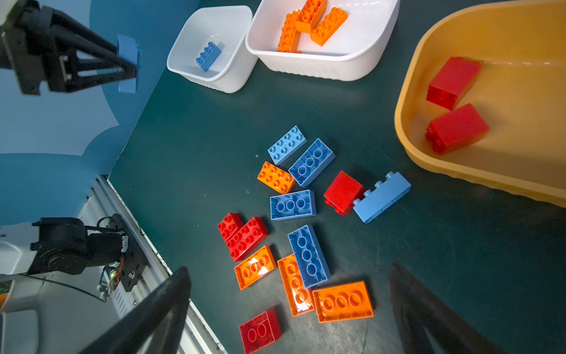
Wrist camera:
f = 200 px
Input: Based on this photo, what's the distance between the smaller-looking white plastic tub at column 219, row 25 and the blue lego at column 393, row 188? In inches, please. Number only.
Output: 21.4
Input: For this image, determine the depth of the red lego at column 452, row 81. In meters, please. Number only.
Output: 0.227
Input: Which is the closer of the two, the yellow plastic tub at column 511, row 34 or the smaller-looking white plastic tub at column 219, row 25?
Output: yellow plastic tub
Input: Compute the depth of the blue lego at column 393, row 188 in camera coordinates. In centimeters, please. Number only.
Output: 22.6
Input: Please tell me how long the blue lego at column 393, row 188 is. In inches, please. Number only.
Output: 2.5
